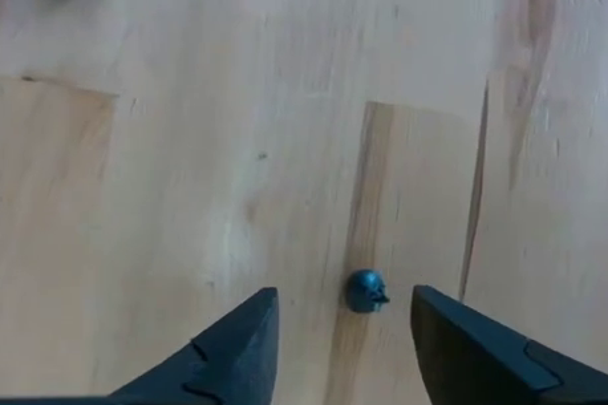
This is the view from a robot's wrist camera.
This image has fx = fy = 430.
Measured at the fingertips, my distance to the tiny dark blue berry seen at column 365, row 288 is 3.9 cm.
